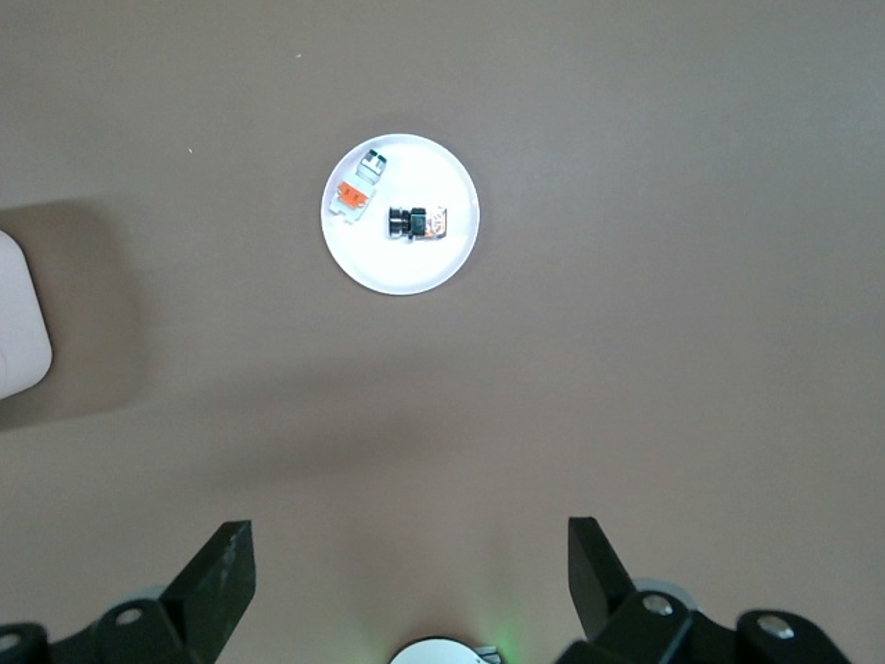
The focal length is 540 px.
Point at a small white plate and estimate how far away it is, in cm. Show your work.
Pixel: (425, 176)
Edges: (400, 134), (400, 293)
Apparent size = 293 − 134 = 159 px
Real size ≈ 18.5 cm
Distance from the camera = focal length × real size / apparent size = 540 × 18.5 / 159 = 62.8 cm
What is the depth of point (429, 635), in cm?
71.5
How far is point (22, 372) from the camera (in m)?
0.59
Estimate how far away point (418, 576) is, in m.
0.70
